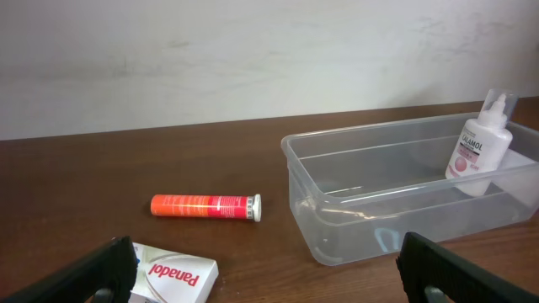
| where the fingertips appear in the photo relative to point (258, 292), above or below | Above. |
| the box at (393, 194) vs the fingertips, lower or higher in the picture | Higher. |
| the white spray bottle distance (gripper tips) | 39 centimeters. |
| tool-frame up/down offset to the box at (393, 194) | 7 centimeters down. |
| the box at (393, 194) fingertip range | 19 centimeters. |
